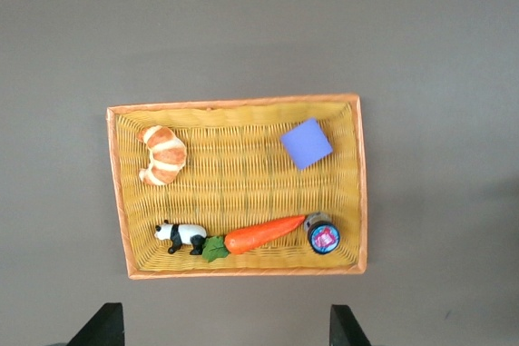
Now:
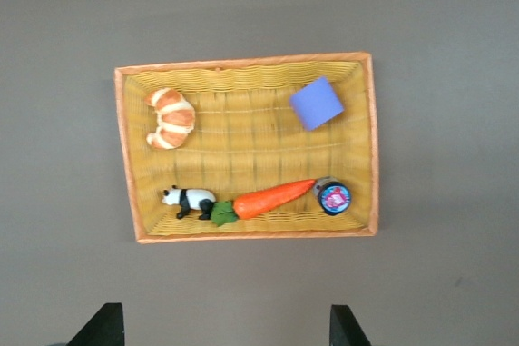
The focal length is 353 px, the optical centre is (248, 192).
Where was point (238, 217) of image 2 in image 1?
[229, 252]
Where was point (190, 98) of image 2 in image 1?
[182, 134]
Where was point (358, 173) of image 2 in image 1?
[348, 211]
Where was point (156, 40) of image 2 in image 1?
[148, 77]
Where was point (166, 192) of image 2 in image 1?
[158, 228]
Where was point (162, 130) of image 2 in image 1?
[154, 167]
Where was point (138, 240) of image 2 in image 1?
[130, 276]
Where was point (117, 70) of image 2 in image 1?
[109, 109]
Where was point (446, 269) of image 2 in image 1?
[435, 302]
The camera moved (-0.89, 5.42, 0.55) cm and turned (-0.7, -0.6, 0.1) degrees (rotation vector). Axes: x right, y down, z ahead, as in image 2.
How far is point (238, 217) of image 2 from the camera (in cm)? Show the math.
Match in image 1: (229, 252)
Lens distortion: small
Corrected for the turn = (229, 252) rotated by (0.7, 0.6, -0.1) degrees = (233, 248)
Disparity in y = 248 - 217 = 31 px
Pixels from centre = 248 - 192 = 56 px
Depth = (focal length * move down - pixels from centre * move ahead) / disparity = (353 * 5.42 - 56 * 0.55) / 31 = (1913.26 - 30.8) / 31 = 1882.46 / 31 = 60.7 cm
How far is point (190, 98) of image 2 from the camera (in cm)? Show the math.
Match in image 1: (182, 134)
Lens distortion: small
Corrected for the turn = (182, 134) rotated by (0.7, 0.6, -0.1) degrees = (186, 130)
Disparity in y = 130 - 98 = 32 px
Pixels from centre = 130 - 192 = -62 px
Depth = (focal length * move down - pixels from centre * move ahead) / disparity = (353 * 5.42 - (-62) * 0.55) / 32 = (1913.26 - (-34.1)) / 32 = 1947.36 / 32 = 60.9 cm
